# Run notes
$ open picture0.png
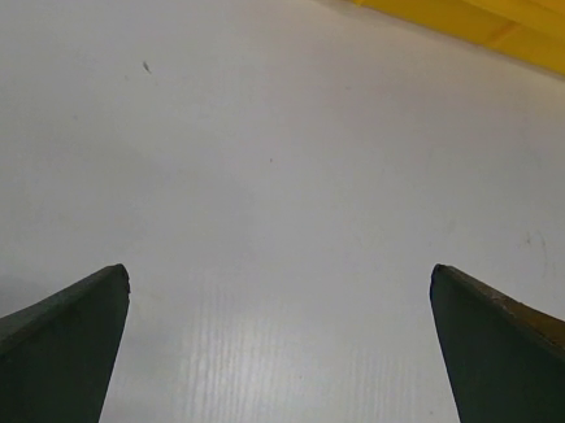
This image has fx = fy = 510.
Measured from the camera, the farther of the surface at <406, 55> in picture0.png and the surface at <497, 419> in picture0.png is the surface at <406, 55> in picture0.png.
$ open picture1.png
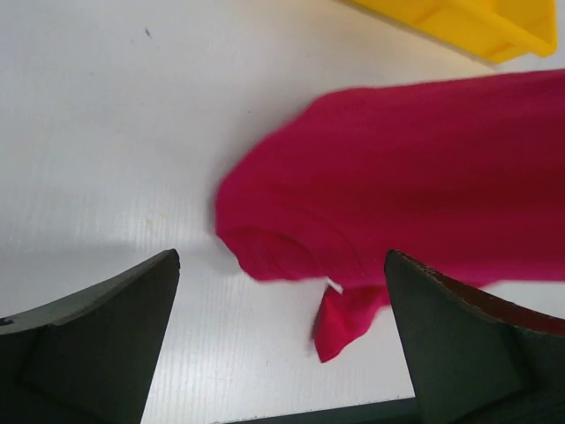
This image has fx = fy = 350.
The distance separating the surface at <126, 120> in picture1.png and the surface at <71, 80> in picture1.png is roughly 0.04 m.
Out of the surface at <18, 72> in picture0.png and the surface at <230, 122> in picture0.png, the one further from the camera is the surface at <230, 122> in picture0.png.
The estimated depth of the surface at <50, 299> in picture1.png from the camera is 0.21 m.
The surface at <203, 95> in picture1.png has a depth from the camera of 0.26 m.
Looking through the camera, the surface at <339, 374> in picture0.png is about 0.29 m away.
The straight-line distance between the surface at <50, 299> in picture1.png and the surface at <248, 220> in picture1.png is 0.13 m.
